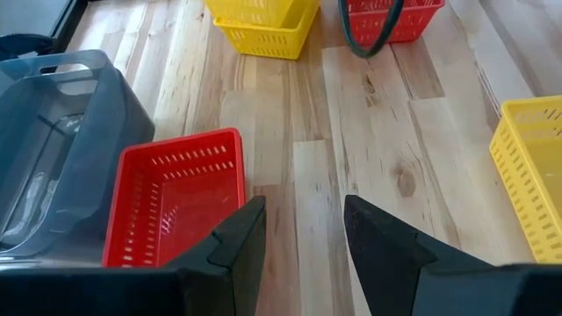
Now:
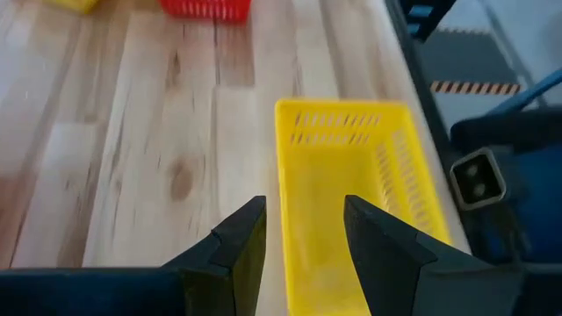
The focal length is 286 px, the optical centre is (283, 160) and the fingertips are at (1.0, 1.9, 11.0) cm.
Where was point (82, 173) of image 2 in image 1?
[325, 179]
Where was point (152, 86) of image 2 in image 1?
[356, 106]
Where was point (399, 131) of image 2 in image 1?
out of view
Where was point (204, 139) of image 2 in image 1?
[413, 144]
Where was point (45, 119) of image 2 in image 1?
[286, 142]
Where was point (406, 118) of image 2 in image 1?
out of view
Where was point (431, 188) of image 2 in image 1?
out of view
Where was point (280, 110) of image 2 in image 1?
[507, 110]
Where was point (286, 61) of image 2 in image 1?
[468, 68]
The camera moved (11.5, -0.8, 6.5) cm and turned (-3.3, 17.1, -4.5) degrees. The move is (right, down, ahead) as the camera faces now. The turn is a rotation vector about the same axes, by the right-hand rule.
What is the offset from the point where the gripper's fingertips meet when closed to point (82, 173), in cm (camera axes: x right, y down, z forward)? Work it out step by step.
Match in image 1: (325, 179)
Lens distortion: small
With the camera's turn undone = (325, 179) rotated by (3.3, -17.1, 4.5) degrees = (238, 162)
Disparity in x = 238 - 82 = 156 px
Pixels from centre = 238 - 283 = -45 px
Depth = (focal length × move right - pixels from centre × move ahead) / disparity = (286 × 11.5 - (-45) × 6.5) / 156 = (3289 - (-292.5)) / 156 = 3581.5 / 156 = 23.0 cm
Right of the camera ≈ -16.4 cm
Down from the camera ≈ 1.0 cm
Offset = (right, down, depth) - fingertips = (-16.4, 1.0, 23.0) - (1.0, 1.9, 11.0) = (-17.4, -0.9, 12.0) cm
Would the fingertips close on that exact spot? no
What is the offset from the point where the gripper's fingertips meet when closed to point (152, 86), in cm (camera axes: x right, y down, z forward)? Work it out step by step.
Match in image 1: (356, 106)
Lens distortion: small
With the camera's turn undone = (356, 106) rotated by (3.3, -17.1, 4.5) degrees = (274, 93)
Disparity in x = 274 - 152 = 122 px
Pixels from centre = 274 - 283 = -9 px
Depth = (focal length × move right - pixels from centre × move ahead) / disparity = (286 × 11.5 - (-9) × 6.5) / 122 = (3289 - (-58.5)) / 122 = 3347.5 / 122 = 27.4 cm
Right of the camera = (x - centre x) × depth / focal length = (152 - 283) × 27.4 / 286 = -12.6 cm
Down from the camera = (y - centre y) × depth / focal length = (86 - 160) × 27.4 / 286 = -7.1 cm
Offset = (right, down, depth) - fingertips = (-12.6, -7.1, 27.4) - (1.0, 1.9, 11.0) = (-13.6, -9.0, 16.4) cm
Would the fingertips close on that exact spot? no
